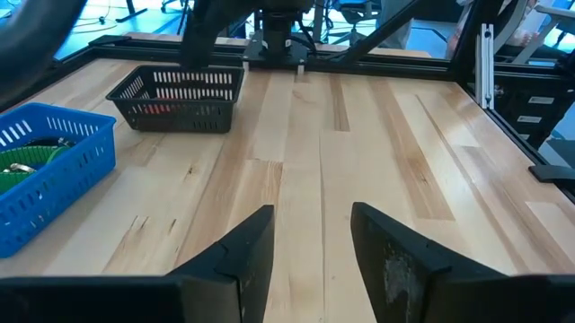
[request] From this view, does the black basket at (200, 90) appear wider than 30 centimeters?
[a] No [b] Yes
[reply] [a] No
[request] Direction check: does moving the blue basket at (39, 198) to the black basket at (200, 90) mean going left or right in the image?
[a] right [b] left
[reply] [a] right
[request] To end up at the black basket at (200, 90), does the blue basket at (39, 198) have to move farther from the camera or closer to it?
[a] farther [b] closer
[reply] [a] farther
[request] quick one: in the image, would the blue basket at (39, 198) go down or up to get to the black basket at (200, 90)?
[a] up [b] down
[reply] [a] up
